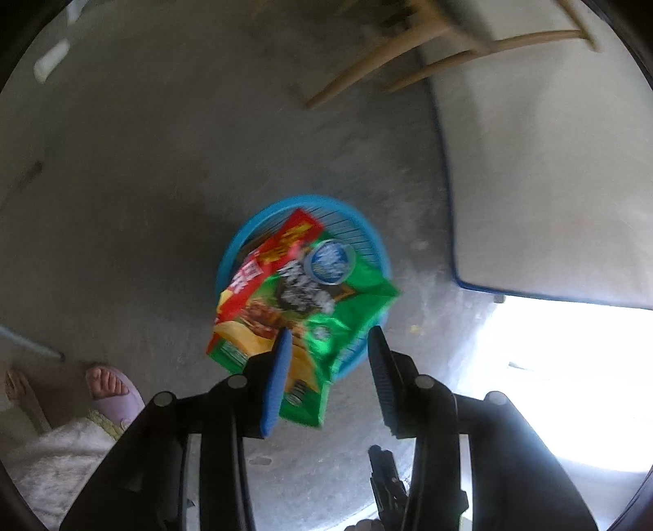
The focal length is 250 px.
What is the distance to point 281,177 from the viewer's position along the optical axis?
48.8cm

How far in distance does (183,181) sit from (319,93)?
12.92 inches

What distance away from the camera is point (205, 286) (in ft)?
1.414

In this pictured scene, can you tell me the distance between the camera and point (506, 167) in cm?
60.3

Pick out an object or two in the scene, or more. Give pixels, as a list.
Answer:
- blue-edged mat (551, 163)
- blue mesh basket (369, 240)
- wooden chair (390, 50)

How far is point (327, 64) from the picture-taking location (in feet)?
1.635

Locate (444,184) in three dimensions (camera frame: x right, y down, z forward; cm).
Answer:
(43.0, -33.1, 80.5)

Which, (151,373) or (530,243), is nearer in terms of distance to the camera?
(151,373)

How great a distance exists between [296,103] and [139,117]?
34.7 cm

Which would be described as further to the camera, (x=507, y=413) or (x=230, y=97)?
(x=230, y=97)

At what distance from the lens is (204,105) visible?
0.373 meters

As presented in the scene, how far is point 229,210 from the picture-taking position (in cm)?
44.1

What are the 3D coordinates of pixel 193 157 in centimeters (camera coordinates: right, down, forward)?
(-25.0, -22.2, 38.5)

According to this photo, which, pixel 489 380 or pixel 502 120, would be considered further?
pixel 489 380

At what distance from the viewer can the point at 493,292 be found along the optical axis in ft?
2.523

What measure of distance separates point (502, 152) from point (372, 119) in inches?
17.60

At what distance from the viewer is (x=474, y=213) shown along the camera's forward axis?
2.478ft

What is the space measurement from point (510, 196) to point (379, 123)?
0.482m
